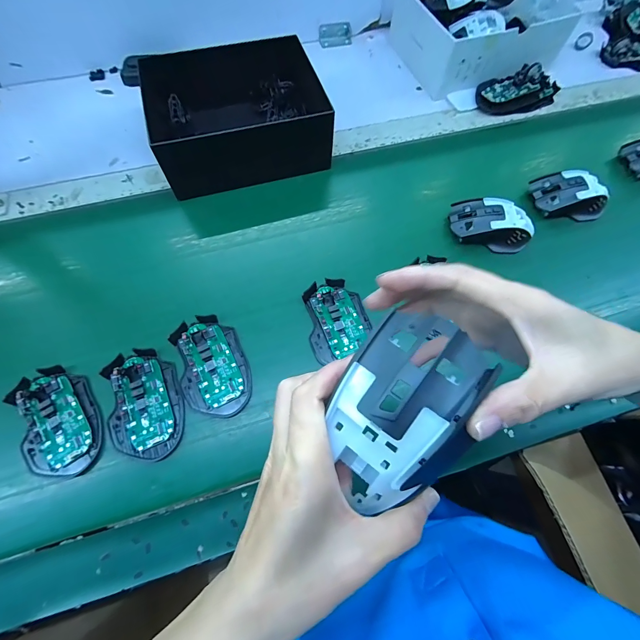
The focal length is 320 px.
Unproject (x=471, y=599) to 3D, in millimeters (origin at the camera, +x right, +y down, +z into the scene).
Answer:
(95, 175, 201)

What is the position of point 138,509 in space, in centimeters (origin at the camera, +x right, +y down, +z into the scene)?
(-18.0, 18.9, 31.9)

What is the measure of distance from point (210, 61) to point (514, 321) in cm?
57.5

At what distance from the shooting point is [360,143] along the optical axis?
0.507 metres

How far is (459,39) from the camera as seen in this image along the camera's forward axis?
1.578ft

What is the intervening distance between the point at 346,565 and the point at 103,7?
86.9 centimetres

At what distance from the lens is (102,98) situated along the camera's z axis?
0.531m

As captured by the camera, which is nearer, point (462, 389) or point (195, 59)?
point (462, 389)

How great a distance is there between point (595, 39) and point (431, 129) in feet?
1.398

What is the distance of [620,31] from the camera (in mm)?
636

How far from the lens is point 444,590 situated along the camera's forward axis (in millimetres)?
212

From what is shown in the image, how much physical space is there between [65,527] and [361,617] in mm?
293

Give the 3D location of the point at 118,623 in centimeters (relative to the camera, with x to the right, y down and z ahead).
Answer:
(-26.8, 40.5, 42.8)

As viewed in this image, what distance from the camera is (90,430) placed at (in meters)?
0.330

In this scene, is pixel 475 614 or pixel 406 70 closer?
pixel 475 614

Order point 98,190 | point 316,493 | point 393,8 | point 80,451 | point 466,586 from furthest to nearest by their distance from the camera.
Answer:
1. point 393,8
2. point 98,190
3. point 80,451
4. point 466,586
5. point 316,493

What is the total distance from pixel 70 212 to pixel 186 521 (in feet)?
1.390

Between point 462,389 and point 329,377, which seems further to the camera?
point 329,377

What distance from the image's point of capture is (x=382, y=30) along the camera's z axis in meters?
0.616

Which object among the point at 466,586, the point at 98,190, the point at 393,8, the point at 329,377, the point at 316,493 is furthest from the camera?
the point at 393,8

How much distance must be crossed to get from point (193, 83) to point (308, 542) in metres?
0.612

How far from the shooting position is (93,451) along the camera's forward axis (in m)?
0.326

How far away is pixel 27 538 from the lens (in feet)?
1.032
